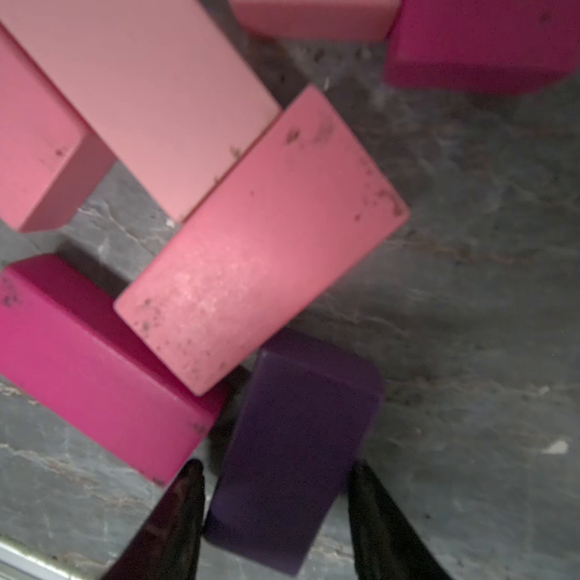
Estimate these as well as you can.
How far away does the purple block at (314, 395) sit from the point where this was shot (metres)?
0.075 metres
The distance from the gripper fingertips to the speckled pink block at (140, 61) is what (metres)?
0.101 metres
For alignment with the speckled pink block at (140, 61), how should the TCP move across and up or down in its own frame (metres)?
left by 0.027 metres / up by 0.096 metres
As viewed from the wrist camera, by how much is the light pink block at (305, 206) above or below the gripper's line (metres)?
up by 0.073 metres
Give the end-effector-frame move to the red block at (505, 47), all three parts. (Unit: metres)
right by 0.036 metres / up by 0.097 metres / forward by 0.001 metres
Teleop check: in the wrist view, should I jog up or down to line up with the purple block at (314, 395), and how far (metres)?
up by 0.034 metres
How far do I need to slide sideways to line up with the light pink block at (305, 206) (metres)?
right by 0.004 metres
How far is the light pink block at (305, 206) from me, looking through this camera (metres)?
0.064 metres
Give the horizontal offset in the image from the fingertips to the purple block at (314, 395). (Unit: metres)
right by 0.007 metres
